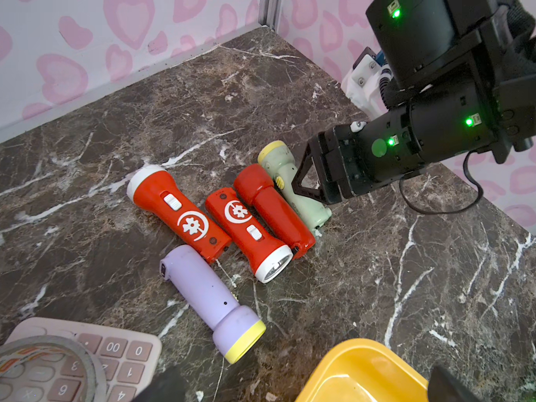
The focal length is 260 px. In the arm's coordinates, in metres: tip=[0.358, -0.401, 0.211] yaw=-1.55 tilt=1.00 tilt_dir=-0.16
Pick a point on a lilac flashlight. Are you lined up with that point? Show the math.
Lilac flashlight: pixel (236, 326)
Going straight down, the gripper lands at: (253, 383)
Offset right in the picture ~ -0.023 m
Offset up in the picture ~ 0.042 m
Picture right, in the arm's axes = (cos(yaw), sin(yaw)) = (cos(-1.55), sin(-1.55)) = (0.021, -1.000)
Picture up, in the arm's axes = (-sin(yaw), cos(yaw)) = (1.000, 0.021)
Move = offset right * picture right + offset up * picture up = -0.023 * (0.021, -1.000) + 0.042 * (1.000, 0.021) = (0.042, 0.024) m
Goal = tip + move = (0.358, -0.401) + (0.042, 0.024) = (0.400, -0.377) m
Distance to move = sqrt(0.042**2 + 0.024**2) = 0.048 m
Lined up (within 0.02 m)? 0.048 >= 0.02, so no
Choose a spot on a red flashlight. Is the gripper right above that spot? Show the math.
Red flashlight: pixel (255, 188)
Going straight down, the gripper lands at: (253, 383)
Offset right in the picture ~ -0.020 m
Offset up in the picture ~ 0.195 m
Picture right, in the arm's axes = (cos(yaw), sin(yaw)) = (cos(-1.55), sin(-1.55)) = (0.021, -1.000)
Picture up, in the arm's axes = (-sin(yaw), cos(yaw)) = (1.000, 0.021)
Move = offset right * picture right + offset up * picture up = -0.020 * (0.021, -1.000) + 0.195 * (1.000, 0.021) = (0.195, 0.024) m
Goal = tip + move = (0.358, -0.401) + (0.195, 0.024) = (0.553, -0.377) m
Distance to move = sqrt(0.195**2 + 0.024**2) = 0.196 m
Lined up (within 0.02 m)? 0.196 >= 0.02, so no
